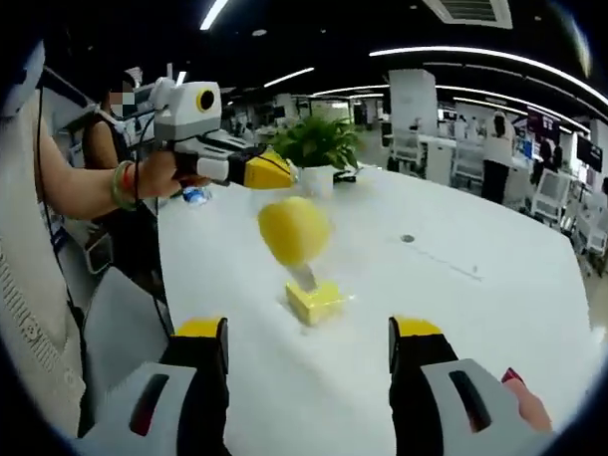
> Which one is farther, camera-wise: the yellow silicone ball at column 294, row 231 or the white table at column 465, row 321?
white table
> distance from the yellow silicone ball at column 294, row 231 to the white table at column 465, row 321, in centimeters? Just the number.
36
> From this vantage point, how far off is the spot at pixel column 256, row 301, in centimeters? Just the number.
40
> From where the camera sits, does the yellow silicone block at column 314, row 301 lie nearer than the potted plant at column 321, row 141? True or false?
true
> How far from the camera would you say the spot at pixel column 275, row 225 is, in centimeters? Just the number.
22
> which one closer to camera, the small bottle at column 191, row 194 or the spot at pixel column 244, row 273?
spot at pixel column 244, row 273
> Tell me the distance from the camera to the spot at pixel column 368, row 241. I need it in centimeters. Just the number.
55
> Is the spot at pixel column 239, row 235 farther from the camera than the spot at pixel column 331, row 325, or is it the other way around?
spot at pixel column 239, row 235
